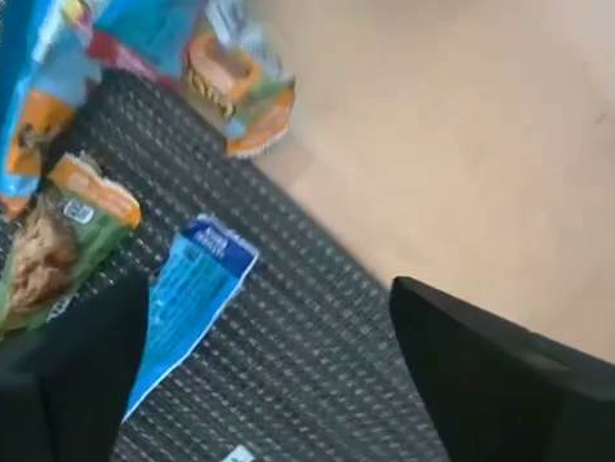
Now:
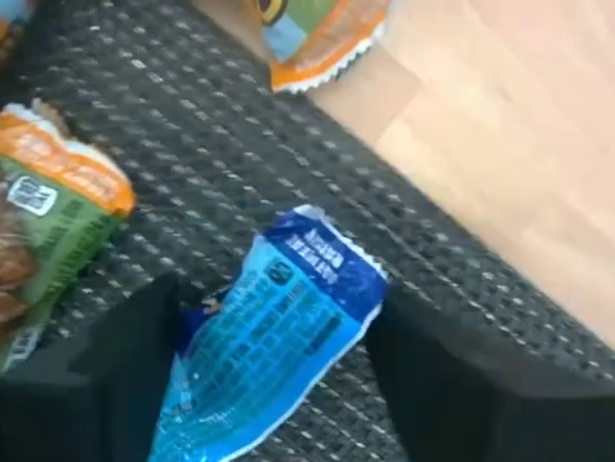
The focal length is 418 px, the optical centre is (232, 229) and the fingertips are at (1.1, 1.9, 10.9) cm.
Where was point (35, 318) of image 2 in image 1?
[70, 290]
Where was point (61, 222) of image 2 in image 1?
[96, 228]
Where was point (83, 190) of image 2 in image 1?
[109, 209]
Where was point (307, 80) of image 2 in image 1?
[246, 151]
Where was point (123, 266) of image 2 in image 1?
[128, 259]
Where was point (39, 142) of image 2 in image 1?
[83, 178]
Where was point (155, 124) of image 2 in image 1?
[156, 171]
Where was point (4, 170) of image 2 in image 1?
[62, 195]
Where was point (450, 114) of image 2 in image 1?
[331, 176]
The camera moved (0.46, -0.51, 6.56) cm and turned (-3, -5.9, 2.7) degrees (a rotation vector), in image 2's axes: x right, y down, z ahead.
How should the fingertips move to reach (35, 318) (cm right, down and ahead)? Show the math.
Same point in image 1: (70, 290)
Lens distortion: small
Without the rotation = (70, 290) rotated by (3, 5.9, -2.7) degrees = (121, 272)
Disparity in x = 121 − 35 = 86 px
Pixels from centre = 121 − 232 = -111 px
Depth = (focal length × move right − pixels from centre × move ahead) / disparity = (418 × 0.46 − (-111) × 6.56) / 86 = (192.28 − (-728.16)) / 86 = 920.44 / 86 = 10.7 cm
Right of the camera = (x − centre x) × depth / focal length = (35 − 232) × 10.7 / 418 = -5.0 cm
Down from the camera = (y − centre y) × depth / focal length = (318 − 229) × 10.7 / 418 = 2.3 cm
Offset = (right, down, depth) − fingertips = (-5.0, 2.3, 10.7) − (1.1, 1.9, 10.9) = (-6.1, 0.4, -0.2) cm
Between the fingers? no
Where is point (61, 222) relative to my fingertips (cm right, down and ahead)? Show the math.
Same point in image 1: (96, 228)
Lens distortion: small
Without the rotation = (96, 228) rotated by (3, 5.9, -2.7) degrees = (142, 212)
Disparity in x = 142 − 61 = 81 px
Pixels from centre = 142 − 232 = -90 px
Depth = (focal length × move right − pixels from centre × move ahead) / disparity = (418 × 0.46 − (-90) × 6.56) / 81 = (192.28 − (-590.4)) / 81 = 782.68 / 81 = 9.7 cm
Right of the camera = (x − centre x) × depth / focal length = (61 − 232) × 9.7 / 418 = -4.0 cm
Down from the camera = (y − centre y) × depth / focal length = (222 − 229) × 9.7 / 418 = -0.2 cm
Offset = (right, down, depth) − fingertips = (-4.0, -0.2, 9.7) − (1.1, 1.9, 10.9) = (-5.1, -2.1, -1.2) cm
Between the fingers? no
